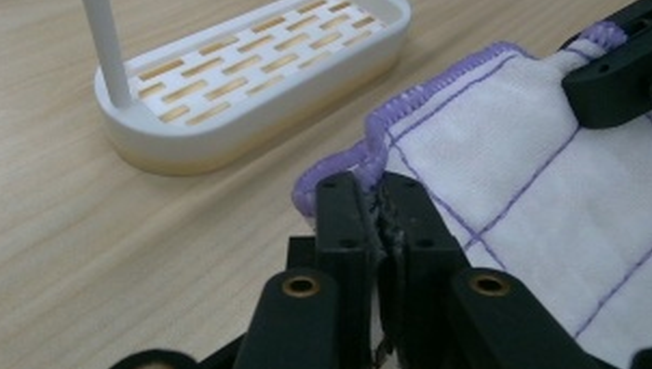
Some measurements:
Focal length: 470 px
In this photo, of the spot at (648, 193) and the spot at (424, 216), the one closer to the camera is the spot at (424, 216).
The spot at (428, 72) appears at a camera distance of 0.257 metres.
Seen from the camera, the spot at (542, 98) lies at a depth of 0.132 metres.
Measured from the camera, the spot at (484, 117) is 0.123 metres away.
The distance from the spot at (648, 193) to the spot at (428, 72) is 0.137 metres.
Relative to the camera, the spot at (357, 290) sits at a depth of 0.076 metres.
In this image, the depth of the spot at (303, 9) is roughly 0.256 metres.
Taking depth into account, the spot at (424, 216) and the spot at (542, 98) are 0.072 metres apart.
